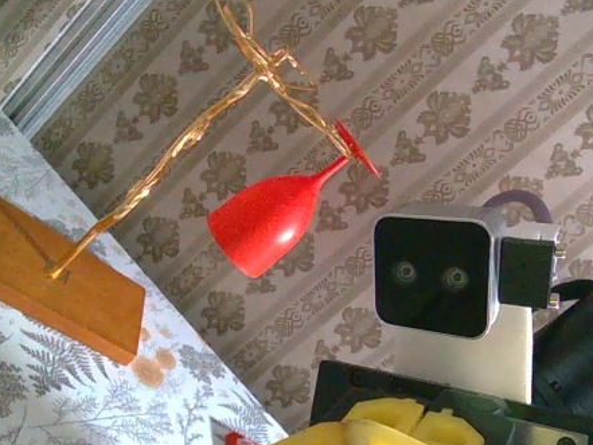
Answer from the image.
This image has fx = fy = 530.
Pixel (313, 188) has a depth from the camera of 53 cm.
The z-distance from the camera to the goblet at (262, 218) is 52 cm.
Pixel (66, 334) has a depth from the camera of 52 cm.
In this photo, of pixel (264, 335) and pixel (131, 199), the one closer to the camera is pixel (131, 199).
